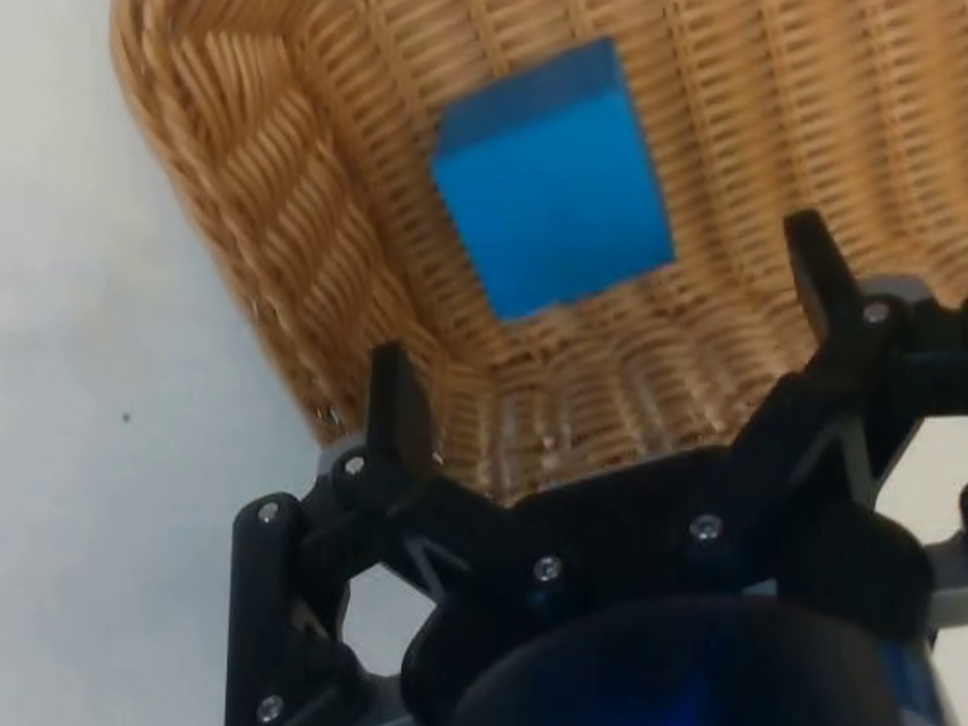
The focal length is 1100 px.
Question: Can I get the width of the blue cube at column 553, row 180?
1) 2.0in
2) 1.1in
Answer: 1)

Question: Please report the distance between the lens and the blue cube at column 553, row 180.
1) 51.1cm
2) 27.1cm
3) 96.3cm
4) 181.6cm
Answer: 2)

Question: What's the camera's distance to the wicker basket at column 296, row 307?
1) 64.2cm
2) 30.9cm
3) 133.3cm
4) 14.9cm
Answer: 2)

